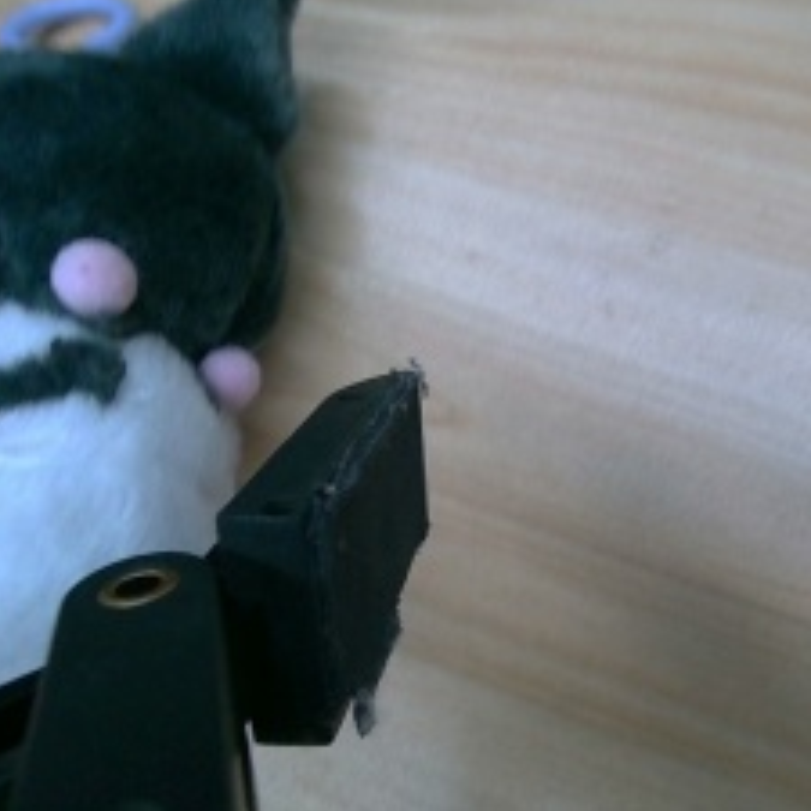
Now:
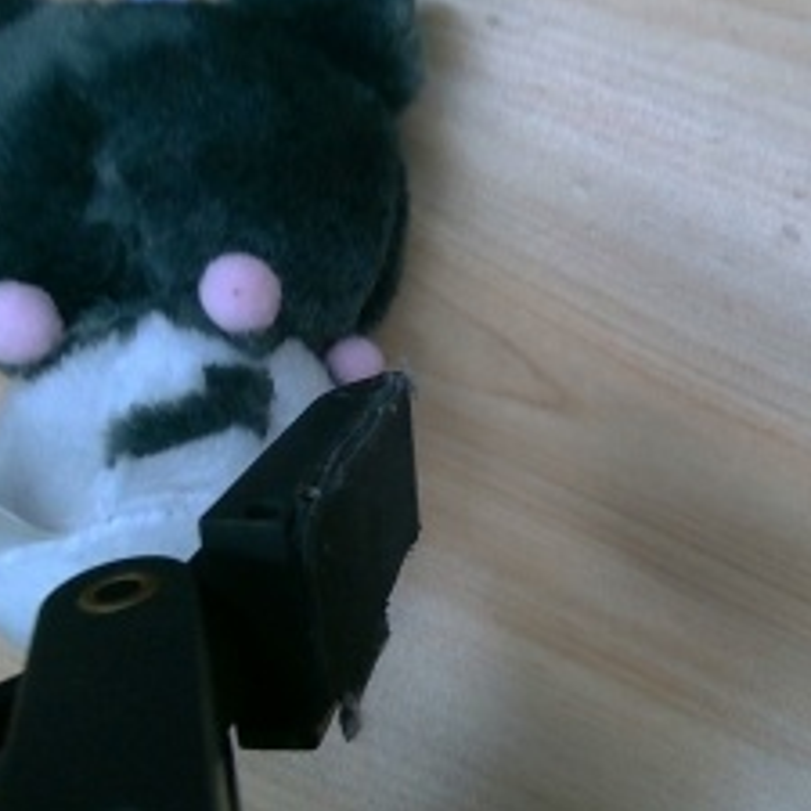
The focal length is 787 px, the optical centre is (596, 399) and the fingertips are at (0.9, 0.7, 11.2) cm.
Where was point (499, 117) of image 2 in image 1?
[381, 168]
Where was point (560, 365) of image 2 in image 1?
[447, 381]
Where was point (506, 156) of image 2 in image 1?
[388, 200]
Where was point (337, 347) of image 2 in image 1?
[212, 355]
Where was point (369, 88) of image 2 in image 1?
[242, 126]
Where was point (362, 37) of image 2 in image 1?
[235, 83]
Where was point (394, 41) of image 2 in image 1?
[265, 85]
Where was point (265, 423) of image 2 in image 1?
[110, 392]
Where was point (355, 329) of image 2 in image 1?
[229, 339]
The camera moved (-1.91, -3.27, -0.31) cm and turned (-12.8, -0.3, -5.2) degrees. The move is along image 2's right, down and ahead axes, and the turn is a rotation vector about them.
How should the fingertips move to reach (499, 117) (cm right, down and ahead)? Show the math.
Same point in image 1: (381, 168)
Lens distortion: small
With the camera's turn undone = (381, 168) rotated by (12.8, 0.3, 5.2) degrees = (396, -61)
Parallax in y = -61 − 117 = -178 px
Pixels from centre = -61 − 399 = -460 px
Depth = (focal length × move down − pixels from centre × move ahead) / parallax = (787 × (-3.27) − (-460) × (-0.31)) / (-178) = (-2573.49 − 142.6) / (-178) = -2716.09 / (-178) = 15.3 cm
Right of the camera = (x − centre x) × depth / focal length = (499 − 596) × 15.3 / 787 = -1.9 cm
Down from the camera = (y − centre y) × depth / focal length = (117 − 399) × 15.3 / 787 = -5.5 cm
From the fingertips = (right, down, depth) − fingertips = (-1.9, -5.5, 15.3) − (0.9, 0.7, 11.2) = (-2.8, -6.2, 4.1) cm
If I closed now, would that point be between the fingertips? no
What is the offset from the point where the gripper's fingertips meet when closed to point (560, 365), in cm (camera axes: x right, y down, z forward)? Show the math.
Same point in image 1: (447, 381)
Lens distortion: small
With the camera's turn undone = (447, 381) rotated by (12.8, 0.3, 5.2) degrees = (457, 188)
Parallax in y = 188 − 365 = -177 px
Pixels from centre = 188 − 399 = -211 px
Depth = (focal length × move down − pixels from centre × move ahead) / parallax = (787 × (-3.27) − (-211) × (-0.31)) / (-177) = (-2573.49 − 65.41) / (-177) = -2638.9 / (-177) = 14.9 cm
Right of the camera = (x − centre x) × depth / focal length = (560 − 596) × 14.9 / 787 = -0.7 cm
Down from the camera = (y − centre y) × depth / focal length = (365 − 399) × 14.9 / 787 = -0.6 cm
From the fingertips = (right, down, depth) − fingertips = (-0.7, -0.6, 14.9) − (0.9, 0.7, 11.2) = (-1.6, -1.3, 3.7) cm
If I closed now, would that point be between the fingertips? no
